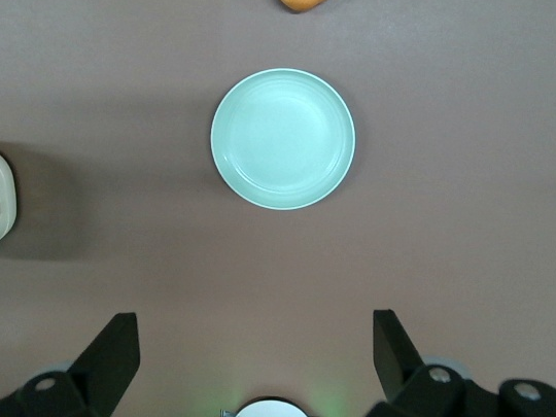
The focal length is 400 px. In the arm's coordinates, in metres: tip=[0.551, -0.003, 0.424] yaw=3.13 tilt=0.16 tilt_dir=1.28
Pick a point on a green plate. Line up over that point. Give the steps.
Green plate: pixel (283, 133)
Spot straight below the gripper: (291, 126)
Gap right in the picture ≈ -0.011 m
Gap up in the picture ≈ -0.009 m
Picture right, in the arm's axes = (cos(yaw), sin(yaw)) = (cos(3.13), sin(3.13)) = (-1.000, 0.012)
Picture up, in the arm's axes = (-sin(yaw), cos(yaw)) = (-0.012, -1.000)
Move = gap right × picture right + gap up × picture up = -0.011 × (-1.000, 0.012) + (-0.009) × (-0.012, -1.000) = (0.011, 0.009) m
New position = tip + move = (0.551, -0.003) + (0.011, 0.009) = (0.562, 0.006) m
Length of the move = √(0.011² + 0.009²) = 0.014 m
Lined up before the move (within 0.02 m)? 0.014 < 0.02, so yes
